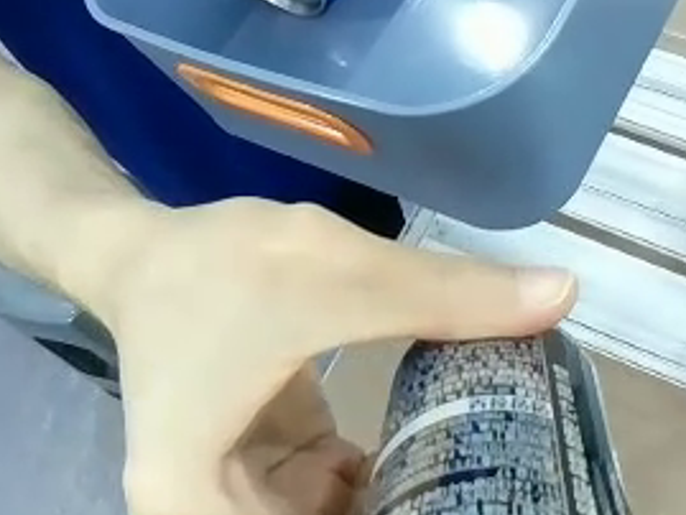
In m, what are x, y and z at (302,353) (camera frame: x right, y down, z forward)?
(-0.009, 0.021, 0.204)

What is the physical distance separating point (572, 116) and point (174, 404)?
0.16m

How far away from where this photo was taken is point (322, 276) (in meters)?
0.20

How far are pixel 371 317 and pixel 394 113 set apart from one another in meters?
0.08

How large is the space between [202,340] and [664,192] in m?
0.44

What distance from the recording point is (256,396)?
0.20 m

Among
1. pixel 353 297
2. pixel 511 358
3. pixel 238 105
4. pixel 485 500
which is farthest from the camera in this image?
pixel 238 105

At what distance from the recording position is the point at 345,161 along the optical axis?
12.92 inches

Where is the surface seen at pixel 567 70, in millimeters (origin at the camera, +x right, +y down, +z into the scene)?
(66, -57, 266)

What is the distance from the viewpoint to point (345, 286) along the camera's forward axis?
20.0 centimetres

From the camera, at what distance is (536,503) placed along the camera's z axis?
124 millimetres

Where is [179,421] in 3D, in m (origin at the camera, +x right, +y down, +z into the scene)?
(-0.037, 0.036, 0.203)

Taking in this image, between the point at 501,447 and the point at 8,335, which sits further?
the point at 8,335

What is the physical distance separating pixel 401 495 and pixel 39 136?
0.786ft

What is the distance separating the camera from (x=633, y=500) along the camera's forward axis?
1.678 feet

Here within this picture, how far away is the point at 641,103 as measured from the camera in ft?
1.95

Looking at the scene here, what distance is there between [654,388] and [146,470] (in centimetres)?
40.2

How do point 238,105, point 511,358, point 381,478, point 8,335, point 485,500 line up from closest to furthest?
point 485,500
point 381,478
point 511,358
point 238,105
point 8,335

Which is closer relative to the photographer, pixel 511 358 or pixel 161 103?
pixel 511 358

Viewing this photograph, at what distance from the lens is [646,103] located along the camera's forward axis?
0.59m

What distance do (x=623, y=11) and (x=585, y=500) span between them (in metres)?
0.20

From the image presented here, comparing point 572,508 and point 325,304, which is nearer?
point 572,508

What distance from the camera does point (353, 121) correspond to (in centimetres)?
28.5
